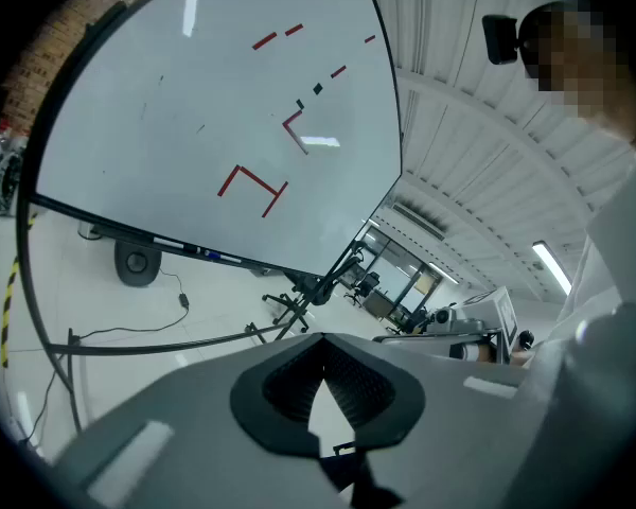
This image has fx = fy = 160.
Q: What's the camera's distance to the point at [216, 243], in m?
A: 0.382 metres
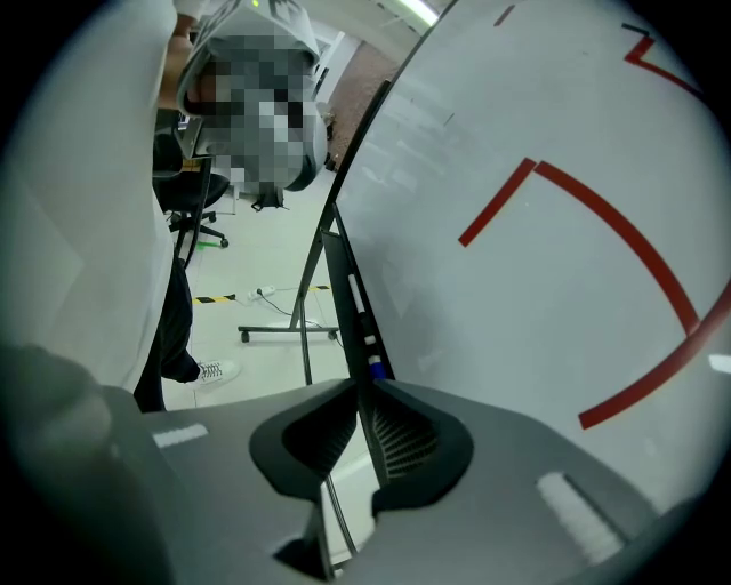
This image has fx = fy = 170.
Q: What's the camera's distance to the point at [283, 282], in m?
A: 1.090 metres
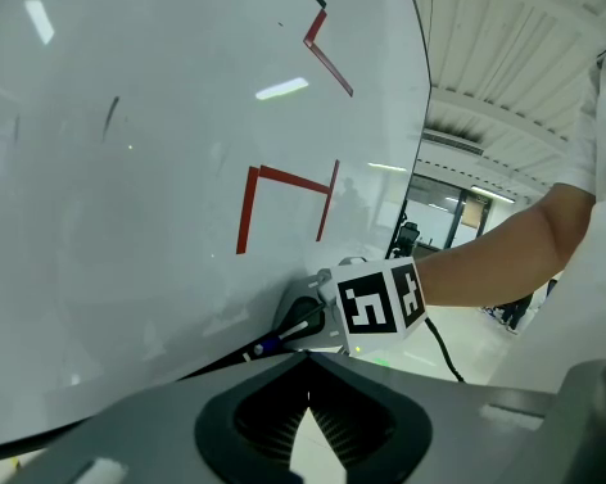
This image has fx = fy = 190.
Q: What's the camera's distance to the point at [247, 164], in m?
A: 0.157 metres
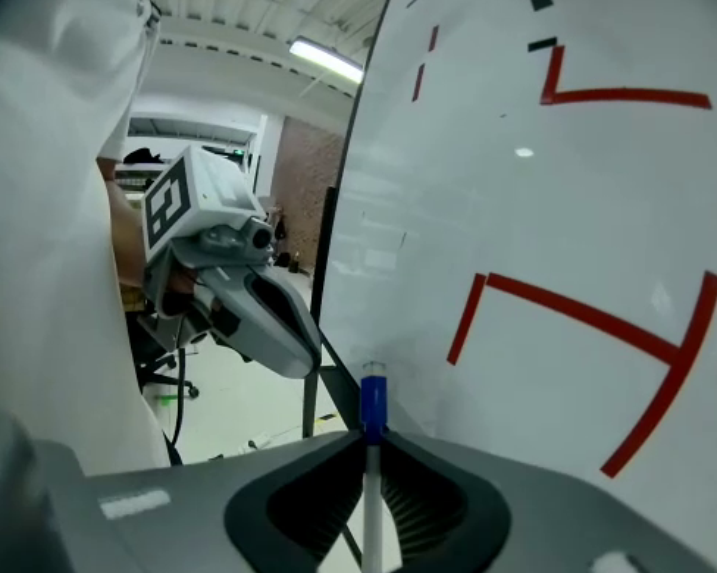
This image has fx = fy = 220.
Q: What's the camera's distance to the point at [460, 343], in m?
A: 0.170 metres
